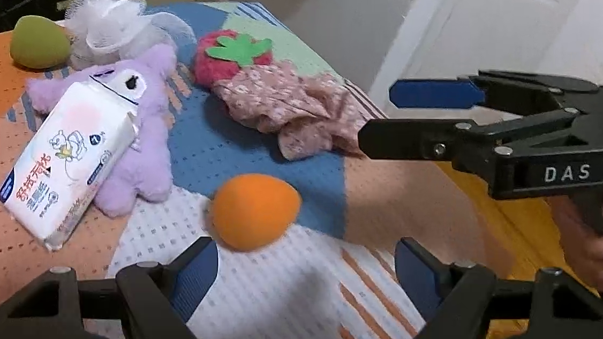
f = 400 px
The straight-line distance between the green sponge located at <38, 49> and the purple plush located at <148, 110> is 12 cm.
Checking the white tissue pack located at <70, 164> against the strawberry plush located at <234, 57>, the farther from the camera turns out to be the strawberry plush.
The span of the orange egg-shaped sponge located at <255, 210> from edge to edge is 4 cm.
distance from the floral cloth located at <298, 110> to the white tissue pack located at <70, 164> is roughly 13 cm
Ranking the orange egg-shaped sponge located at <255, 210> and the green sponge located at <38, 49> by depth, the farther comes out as the green sponge.
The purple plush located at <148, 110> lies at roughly 22 cm from the camera.
